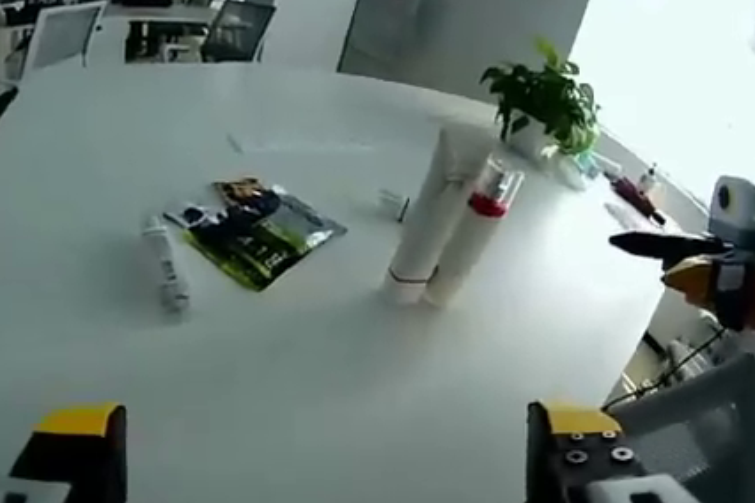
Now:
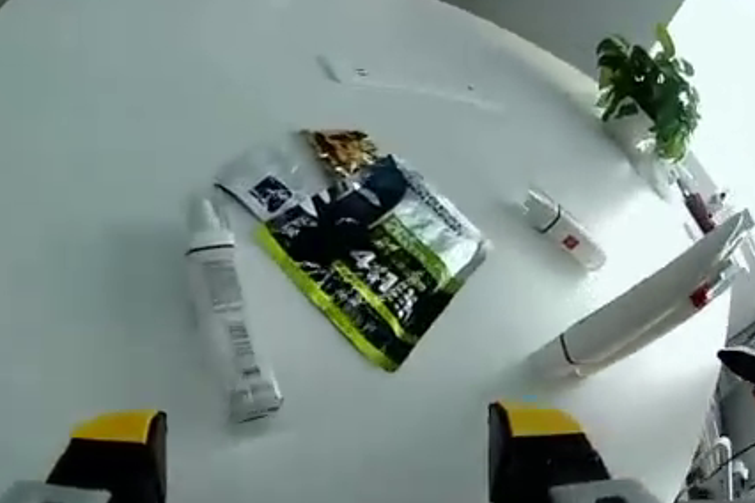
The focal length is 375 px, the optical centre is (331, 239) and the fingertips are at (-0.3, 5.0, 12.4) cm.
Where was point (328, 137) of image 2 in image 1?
[231, 183]
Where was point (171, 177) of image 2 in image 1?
[128, 207]
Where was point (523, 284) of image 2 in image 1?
[372, 249]
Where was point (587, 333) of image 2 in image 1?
[399, 253]
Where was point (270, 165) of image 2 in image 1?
[191, 201]
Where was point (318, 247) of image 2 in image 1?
[218, 238]
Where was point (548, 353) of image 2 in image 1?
[384, 280]
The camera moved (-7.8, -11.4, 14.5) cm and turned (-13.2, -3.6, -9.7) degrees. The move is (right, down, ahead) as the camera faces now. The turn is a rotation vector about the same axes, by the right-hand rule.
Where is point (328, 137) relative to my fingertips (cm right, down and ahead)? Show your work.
Match in image 1: (231, 183)
Lens distortion: small
Without the rotation = (231, 183) rotated by (13.2, 3.6, 9.7) degrees = (269, 76)
Parallax in y = 76 - 137 = -61 px
Pixels from centre = 76 - 239 = -163 px
Depth = (focal length · move down - pixels from centre · move ahead) / parallax = (375 · (-11.4) - (-163) · 14.5) / (-61) = (-4275 - (-2363.5)) / (-61) = -1911.5 / (-61) = 31.3 cm
Right of the camera ≈ -0.2 cm
Down from the camera ≈ -8.7 cm
Offset = (right, down, depth) - fingertips = (-0.2, -8.7, 31.3) - (-0.3, 5.0, 12.4) = (0.1, -13.7, 18.9) cm
Would the fingertips close on that exact spot? no
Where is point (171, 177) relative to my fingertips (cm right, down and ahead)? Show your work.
Match in image 1: (128, 207)
Lens distortion: too large to triangulate
Depth ≈ 23.1 cm
Right of the camera ≈ -10.7 cm
Down from the camera ≈ -4.1 cm
Offset = (right, down, depth) - fingertips = (-10.7, -4.1, 23.1) - (-0.3, 5.0, 12.4) = (-10.4, -9.1, 10.7) cm
Would the fingertips close on that exact spot? no
